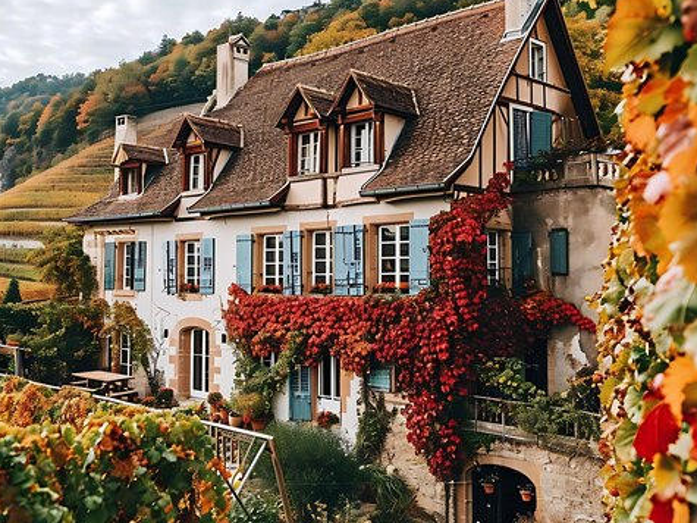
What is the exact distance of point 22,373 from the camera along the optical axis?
59.1 ft

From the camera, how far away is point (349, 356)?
1361 centimetres

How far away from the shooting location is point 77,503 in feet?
12.3

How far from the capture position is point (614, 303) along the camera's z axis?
3.36m

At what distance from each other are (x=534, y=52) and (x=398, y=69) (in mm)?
3170

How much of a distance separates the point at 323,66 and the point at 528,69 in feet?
20.1

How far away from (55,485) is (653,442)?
3.19 meters

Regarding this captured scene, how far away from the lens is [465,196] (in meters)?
13.2

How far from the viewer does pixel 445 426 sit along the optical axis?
12.6m

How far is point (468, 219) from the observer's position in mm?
12619

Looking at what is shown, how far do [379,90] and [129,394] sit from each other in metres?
9.89

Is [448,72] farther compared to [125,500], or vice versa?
[448,72]

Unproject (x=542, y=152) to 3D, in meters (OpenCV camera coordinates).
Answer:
(4.01, -2.27, 14.39)

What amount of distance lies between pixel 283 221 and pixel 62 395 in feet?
22.0

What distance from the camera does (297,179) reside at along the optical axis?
602 inches

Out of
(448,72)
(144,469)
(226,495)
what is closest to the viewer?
(144,469)

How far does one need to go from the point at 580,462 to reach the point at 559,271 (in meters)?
4.07

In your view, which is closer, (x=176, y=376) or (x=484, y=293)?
(x=484, y=293)

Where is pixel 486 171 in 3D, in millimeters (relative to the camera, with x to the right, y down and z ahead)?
(2711, -1777, 13596)

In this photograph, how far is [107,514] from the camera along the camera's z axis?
12.8ft

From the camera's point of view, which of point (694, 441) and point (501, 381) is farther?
point (501, 381)

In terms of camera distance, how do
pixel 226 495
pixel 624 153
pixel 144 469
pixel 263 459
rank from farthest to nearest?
pixel 263 459, pixel 226 495, pixel 144 469, pixel 624 153

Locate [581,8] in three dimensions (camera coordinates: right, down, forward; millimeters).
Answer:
(998, -1085, 2988)
